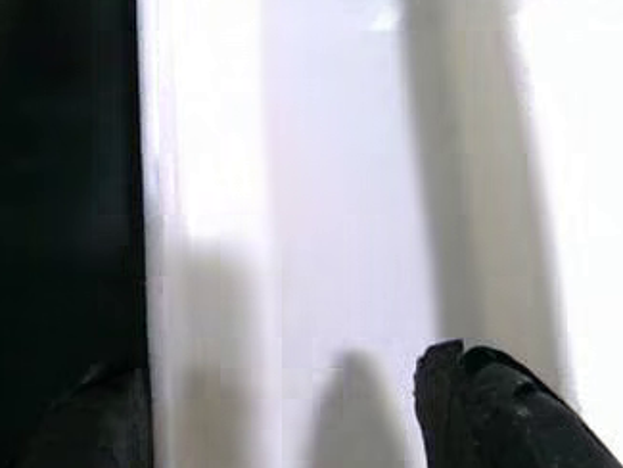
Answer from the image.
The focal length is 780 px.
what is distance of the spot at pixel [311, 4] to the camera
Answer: Roughly 17.6 cm from the viewpoint.
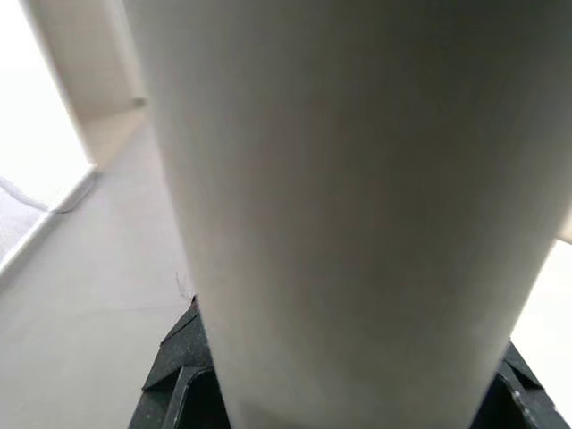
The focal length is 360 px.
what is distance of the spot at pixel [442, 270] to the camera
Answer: Roughly 4.7 cm from the viewpoint.
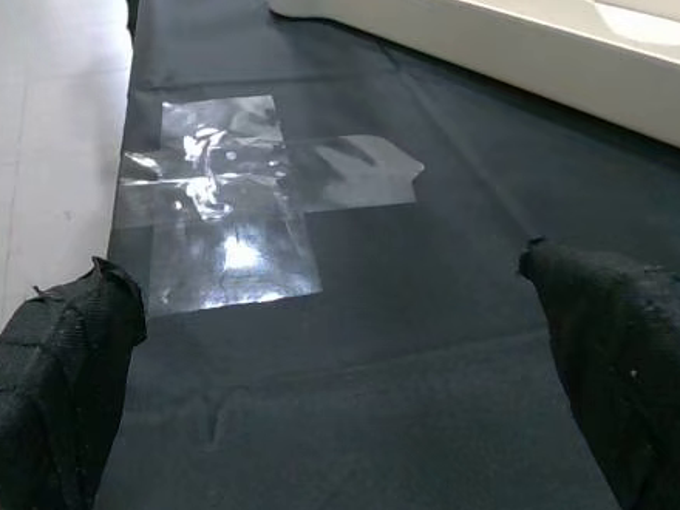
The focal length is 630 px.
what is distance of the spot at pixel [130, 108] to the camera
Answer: Roughly 31.0 cm from the viewpoint.
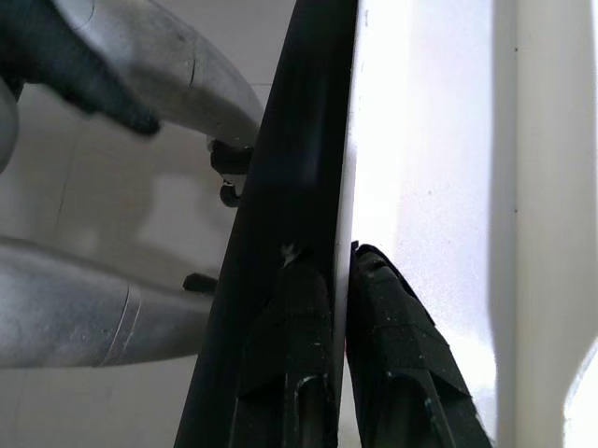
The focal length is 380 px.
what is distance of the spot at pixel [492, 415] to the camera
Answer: Roughly 12.4 cm from the viewpoint.
